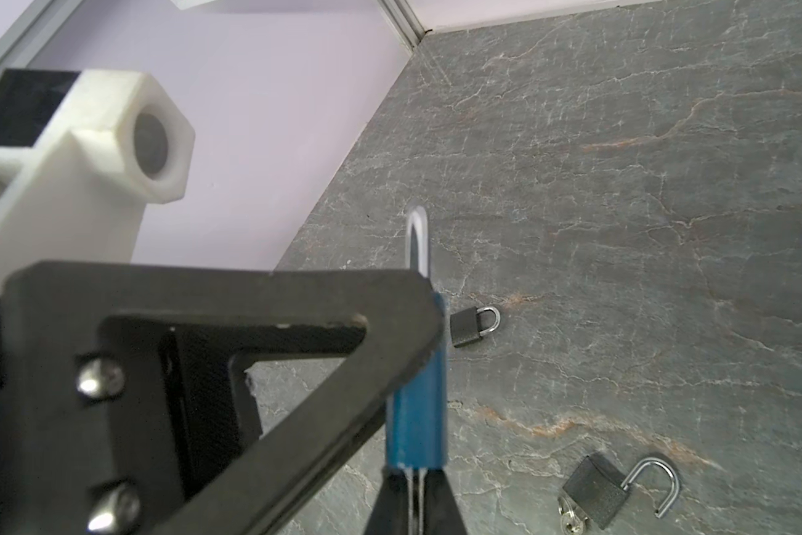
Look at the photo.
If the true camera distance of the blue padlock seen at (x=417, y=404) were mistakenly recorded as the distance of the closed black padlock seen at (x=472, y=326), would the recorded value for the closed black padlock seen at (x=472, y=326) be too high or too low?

Too low.

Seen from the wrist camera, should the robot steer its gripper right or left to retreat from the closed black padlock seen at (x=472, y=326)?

Left.

